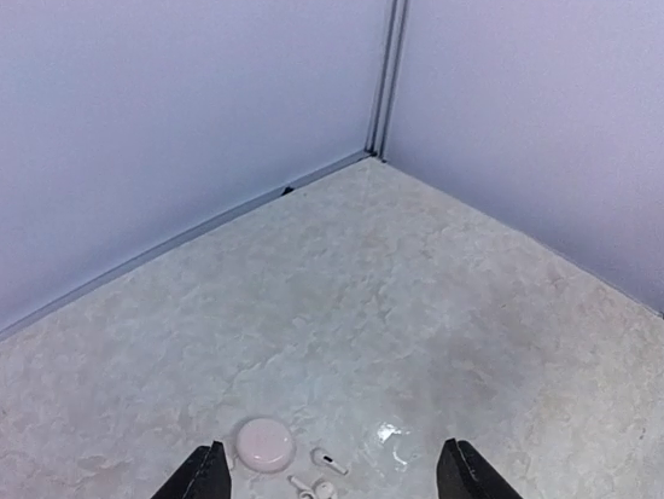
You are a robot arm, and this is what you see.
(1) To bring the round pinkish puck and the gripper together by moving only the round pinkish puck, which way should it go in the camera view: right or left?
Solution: Right
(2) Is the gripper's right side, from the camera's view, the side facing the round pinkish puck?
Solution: No
